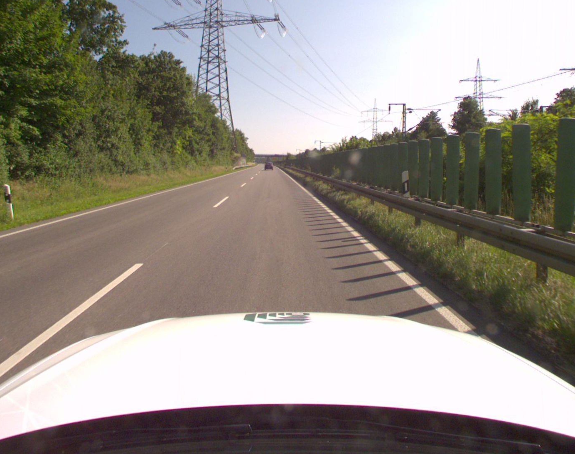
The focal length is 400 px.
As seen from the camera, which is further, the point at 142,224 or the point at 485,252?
the point at 142,224

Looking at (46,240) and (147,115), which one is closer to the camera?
(46,240)

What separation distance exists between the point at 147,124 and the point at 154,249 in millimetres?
25704

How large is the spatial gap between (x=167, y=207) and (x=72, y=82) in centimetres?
926

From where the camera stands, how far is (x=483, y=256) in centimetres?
600

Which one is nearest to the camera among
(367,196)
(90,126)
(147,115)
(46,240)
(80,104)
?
(46,240)

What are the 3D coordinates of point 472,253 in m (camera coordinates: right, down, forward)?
(2.75, 0.35, 6.28)

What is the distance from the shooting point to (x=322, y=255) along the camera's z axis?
6713mm

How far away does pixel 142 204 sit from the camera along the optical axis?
15173 millimetres

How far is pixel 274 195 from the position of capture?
18811 mm

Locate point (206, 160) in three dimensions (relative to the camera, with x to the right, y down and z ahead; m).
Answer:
(-12.05, -9.70, 58.47)

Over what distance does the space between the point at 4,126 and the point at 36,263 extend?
1261 cm

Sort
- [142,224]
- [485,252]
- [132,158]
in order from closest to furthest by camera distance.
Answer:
1. [485,252]
2. [142,224]
3. [132,158]

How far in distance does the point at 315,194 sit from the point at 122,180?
12.7 m

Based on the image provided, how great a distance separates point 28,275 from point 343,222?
6933 millimetres

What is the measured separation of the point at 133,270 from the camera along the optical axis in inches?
230

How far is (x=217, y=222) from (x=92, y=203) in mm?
7077

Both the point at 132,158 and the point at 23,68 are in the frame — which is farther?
the point at 132,158

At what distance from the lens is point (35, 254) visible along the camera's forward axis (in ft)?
22.7

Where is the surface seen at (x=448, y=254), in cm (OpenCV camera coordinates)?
(236, 37, 618)

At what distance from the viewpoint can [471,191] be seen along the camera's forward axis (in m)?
6.48

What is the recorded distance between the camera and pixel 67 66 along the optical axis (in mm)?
16745

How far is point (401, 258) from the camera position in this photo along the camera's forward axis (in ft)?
21.4
